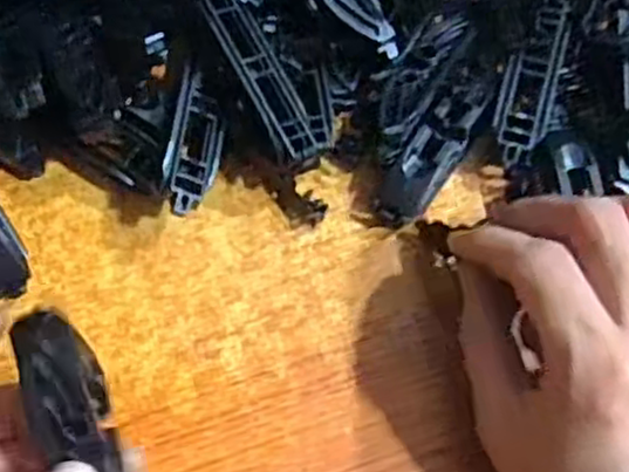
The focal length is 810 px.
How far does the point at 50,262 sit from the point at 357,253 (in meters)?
0.115

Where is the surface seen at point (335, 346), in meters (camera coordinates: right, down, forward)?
(0.006, 0.039, 0.292)

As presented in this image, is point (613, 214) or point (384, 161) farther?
point (384, 161)

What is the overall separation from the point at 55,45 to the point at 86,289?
92 mm

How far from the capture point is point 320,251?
1.004ft

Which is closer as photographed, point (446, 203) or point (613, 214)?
point (613, 214)

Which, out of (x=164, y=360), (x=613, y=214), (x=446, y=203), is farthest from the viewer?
(x=446, y=203)

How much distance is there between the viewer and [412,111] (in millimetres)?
307

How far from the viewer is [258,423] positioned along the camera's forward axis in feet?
0.915

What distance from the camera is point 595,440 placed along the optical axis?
0.740 ft

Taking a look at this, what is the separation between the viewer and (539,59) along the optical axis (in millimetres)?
326

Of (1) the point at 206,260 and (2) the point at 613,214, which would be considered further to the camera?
(1) the point at 206,260

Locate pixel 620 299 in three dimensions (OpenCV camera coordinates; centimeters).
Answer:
(8.4, 1.8, 23.6)

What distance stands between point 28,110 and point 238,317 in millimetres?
105

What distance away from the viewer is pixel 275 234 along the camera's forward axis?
0.307 m

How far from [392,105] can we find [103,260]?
0.124m

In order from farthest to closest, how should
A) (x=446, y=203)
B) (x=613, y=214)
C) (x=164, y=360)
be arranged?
(x=446, y=203) → (x=164, y=360) → (x=613, y=214)

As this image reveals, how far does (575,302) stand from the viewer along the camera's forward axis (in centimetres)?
23.5

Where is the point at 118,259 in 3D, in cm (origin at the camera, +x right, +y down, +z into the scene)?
(-7.4, 0.9, 29.9)

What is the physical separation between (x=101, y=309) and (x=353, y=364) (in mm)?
93

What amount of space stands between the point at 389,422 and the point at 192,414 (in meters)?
0.067

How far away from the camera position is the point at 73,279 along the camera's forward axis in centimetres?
29.4

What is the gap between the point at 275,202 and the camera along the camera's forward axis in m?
0.313
